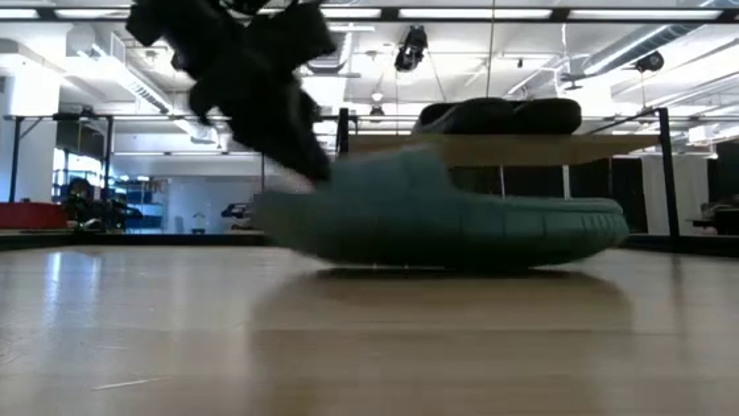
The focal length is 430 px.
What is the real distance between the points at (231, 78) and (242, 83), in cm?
0.7
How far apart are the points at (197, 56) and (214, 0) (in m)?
0.051
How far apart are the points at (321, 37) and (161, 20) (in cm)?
13.1
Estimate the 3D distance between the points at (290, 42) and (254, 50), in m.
0.074
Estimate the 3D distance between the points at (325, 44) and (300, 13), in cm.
3.6
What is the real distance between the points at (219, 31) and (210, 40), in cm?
1.1
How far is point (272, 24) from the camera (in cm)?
33.1
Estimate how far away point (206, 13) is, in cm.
34.1
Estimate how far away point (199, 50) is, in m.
0.339
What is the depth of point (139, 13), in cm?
35.4
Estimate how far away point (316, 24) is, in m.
0.325
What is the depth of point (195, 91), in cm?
26.8
